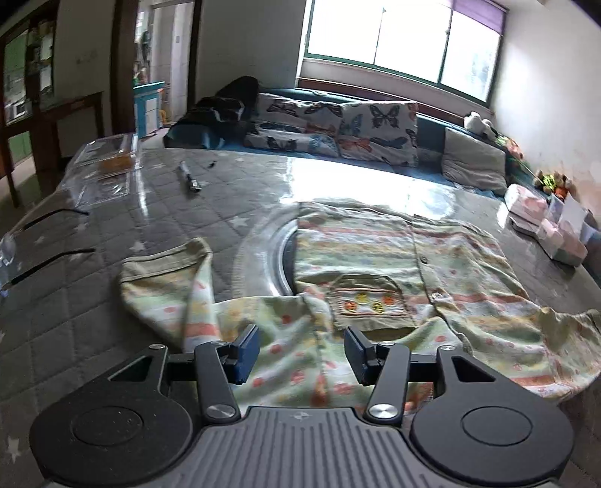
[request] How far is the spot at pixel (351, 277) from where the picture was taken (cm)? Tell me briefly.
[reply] Estimated at 28.7 cm.
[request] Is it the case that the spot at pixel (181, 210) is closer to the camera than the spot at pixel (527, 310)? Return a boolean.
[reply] False
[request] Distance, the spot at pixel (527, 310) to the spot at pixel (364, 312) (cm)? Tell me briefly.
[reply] Estimated: 22.9 cm.
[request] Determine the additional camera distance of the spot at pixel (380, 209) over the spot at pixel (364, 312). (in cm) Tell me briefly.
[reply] Around 17.6 cm, I think.
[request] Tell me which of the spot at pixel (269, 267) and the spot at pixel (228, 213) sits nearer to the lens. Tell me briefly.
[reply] The spot at pixel (269, 267) is in front.
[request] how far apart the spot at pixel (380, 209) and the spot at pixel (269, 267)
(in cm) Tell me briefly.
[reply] About 23.0 cm, straight-line.
